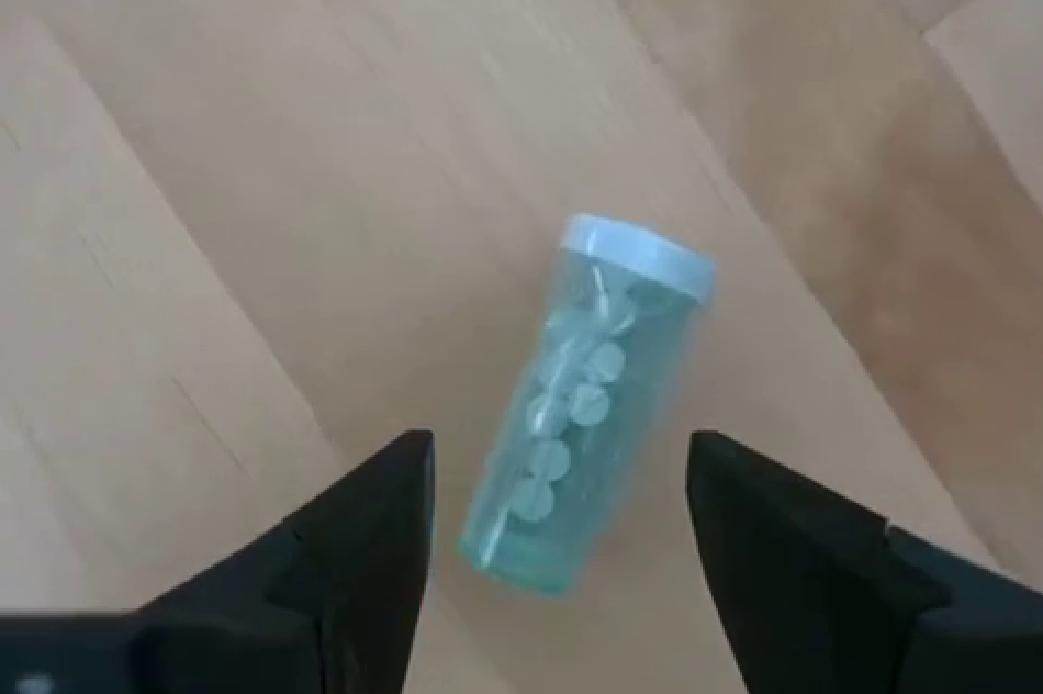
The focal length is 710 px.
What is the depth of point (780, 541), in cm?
7.6
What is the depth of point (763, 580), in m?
0.081
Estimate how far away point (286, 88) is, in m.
0.138
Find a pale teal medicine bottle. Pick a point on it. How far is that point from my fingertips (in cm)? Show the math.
Where the fingertips would meet: at (576, 454), depth ≈ 10.9 cm
Pale teal medicine bottle: at (631, 284), depth ≈ 11.6 cm
Forward = object depth - fingertip depth = 11.6 - 10.9 = 0.7 cm
Right of the fingertips ≈ 1.0 cm
Down from the fingertips ≈ -2.7 cm
Total distance = √(forward² + right² + down²) = √(0.7² + 1.0² + (-2.7)²) = 3.0 cm
